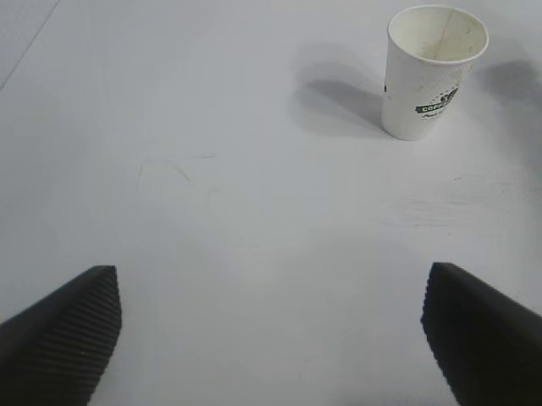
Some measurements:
Q: Please give distance of pixel [301, 52] from pixel [413, 238]. Measure in cm. No need to be exact.
A: Roughly 26 cm.
Q: Give the 3D distance separating pixel [402, 207] and pixel [373, 355]. Measure in cm. No need to be exact.
A: Roughly 14 cm.
Q: Could you estimate how far pixel [147, 326] is from the camera? Measure in cm. No need to be exact.
A: Roughly 34 cm.
Q: As seen in the photo, which lies farther from the camera: pixel [273, 55] or pixel [373, 355]?
A: Pixel [273, 55].
